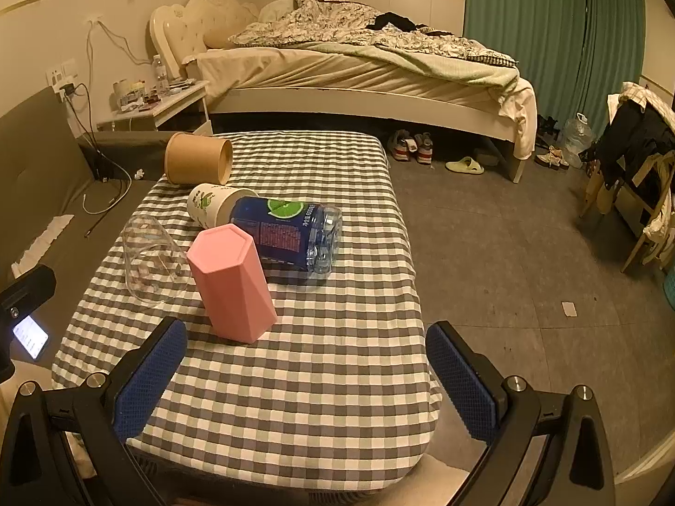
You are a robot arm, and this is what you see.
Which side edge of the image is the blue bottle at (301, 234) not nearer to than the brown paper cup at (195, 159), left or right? left
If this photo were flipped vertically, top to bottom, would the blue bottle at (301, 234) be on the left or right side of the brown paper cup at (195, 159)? right
